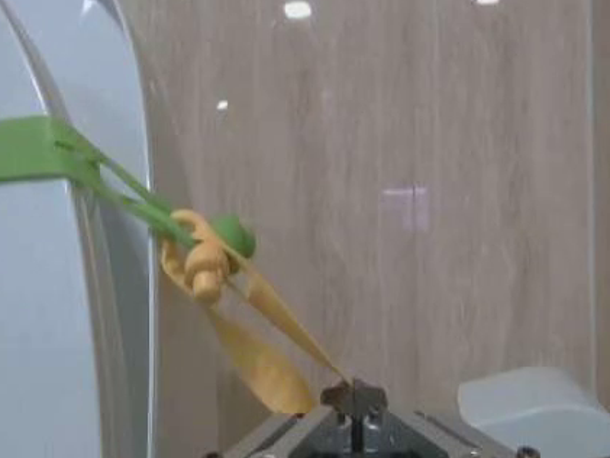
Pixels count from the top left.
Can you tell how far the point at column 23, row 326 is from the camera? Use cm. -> Depth: 17.6 centimetres.
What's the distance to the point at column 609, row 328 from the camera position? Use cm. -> The point at column 609, row 328 sits about 45.7 centimetres away.
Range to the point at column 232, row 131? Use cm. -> About 56.7 centimetres.
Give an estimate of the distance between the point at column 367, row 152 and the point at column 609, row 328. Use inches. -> That's roughly 11.4 inches.
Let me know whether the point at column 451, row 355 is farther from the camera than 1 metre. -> no
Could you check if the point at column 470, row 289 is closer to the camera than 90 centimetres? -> yes
